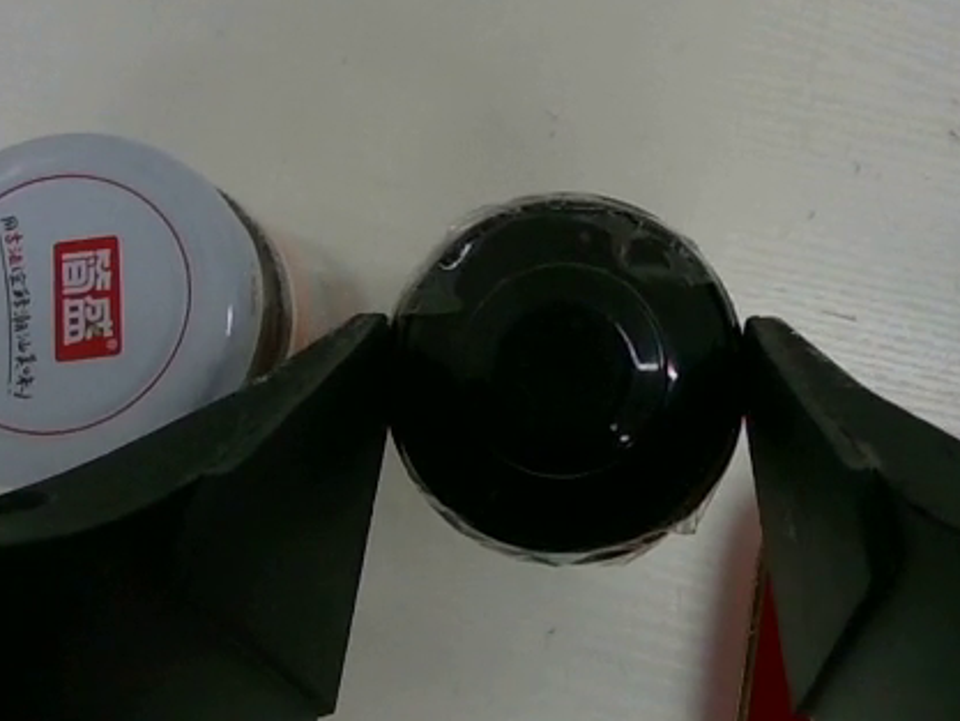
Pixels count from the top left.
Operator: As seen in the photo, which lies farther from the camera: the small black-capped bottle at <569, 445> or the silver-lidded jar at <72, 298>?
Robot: the silver-lidded jar
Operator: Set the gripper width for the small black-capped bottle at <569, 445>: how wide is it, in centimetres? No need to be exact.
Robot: around 5 centimetres
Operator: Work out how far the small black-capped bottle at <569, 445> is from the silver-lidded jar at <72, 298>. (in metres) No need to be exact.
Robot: around 0.09 metres
